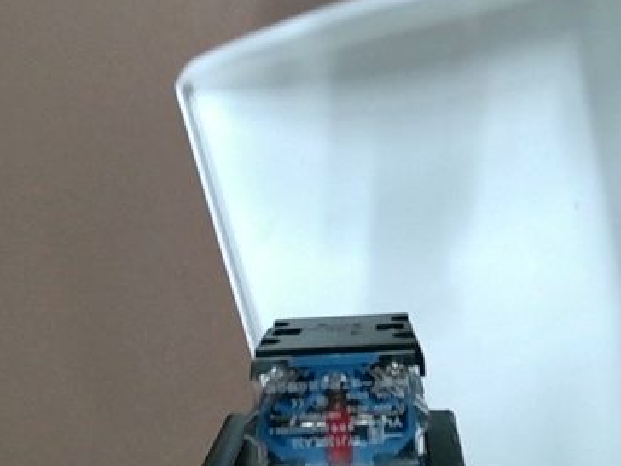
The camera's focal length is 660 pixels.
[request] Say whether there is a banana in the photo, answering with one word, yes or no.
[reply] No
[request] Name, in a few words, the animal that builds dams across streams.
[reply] The beaver
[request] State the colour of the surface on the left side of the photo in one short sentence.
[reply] The surface on the left is brown.
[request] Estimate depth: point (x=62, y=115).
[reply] Point (x=62, y=115) sits about 12.8 inches away.
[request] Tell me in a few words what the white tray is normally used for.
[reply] Holding or carrying items
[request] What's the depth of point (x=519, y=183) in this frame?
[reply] Depth: 9.7 inches.
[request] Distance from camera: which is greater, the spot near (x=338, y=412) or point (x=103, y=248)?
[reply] Point (x=103, y=248) is more distant.
